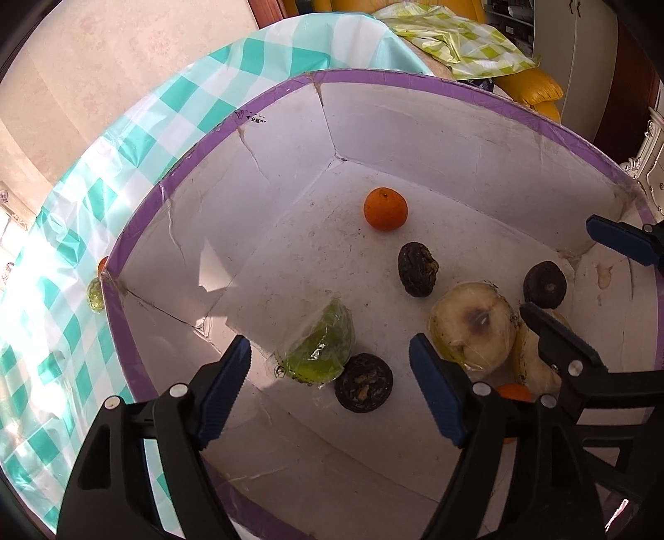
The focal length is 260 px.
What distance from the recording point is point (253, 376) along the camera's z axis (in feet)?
0.61

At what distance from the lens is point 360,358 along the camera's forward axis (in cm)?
16.0

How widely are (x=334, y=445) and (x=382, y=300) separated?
0.12 meters

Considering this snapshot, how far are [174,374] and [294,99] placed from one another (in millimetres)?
232

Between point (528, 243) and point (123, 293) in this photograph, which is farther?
point (528, 243)

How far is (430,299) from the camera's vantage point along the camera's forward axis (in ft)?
0.61

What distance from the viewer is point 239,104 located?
0.927ft

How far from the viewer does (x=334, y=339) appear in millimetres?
139

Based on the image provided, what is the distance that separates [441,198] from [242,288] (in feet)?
0.68

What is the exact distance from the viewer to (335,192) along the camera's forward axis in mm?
252

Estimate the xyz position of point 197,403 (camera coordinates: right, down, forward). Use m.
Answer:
(-0.042, 0.042, 0.066)

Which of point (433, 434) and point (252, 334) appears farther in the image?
point (252, 334)

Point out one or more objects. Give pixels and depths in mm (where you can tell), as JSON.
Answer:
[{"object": "small green fruit", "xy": [96, 295]}, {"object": "green wrapped fruit", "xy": [319, 344], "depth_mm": 136}, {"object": "teal checked tablecloth", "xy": [62, 256]}]

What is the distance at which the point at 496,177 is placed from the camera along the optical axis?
17.1cm

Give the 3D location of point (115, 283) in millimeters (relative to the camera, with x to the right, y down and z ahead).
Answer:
(-139, 7, 122)

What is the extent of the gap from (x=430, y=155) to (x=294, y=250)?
0.15 metres

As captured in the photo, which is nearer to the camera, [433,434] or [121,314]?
[121,314]

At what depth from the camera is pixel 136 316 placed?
0.12 metres
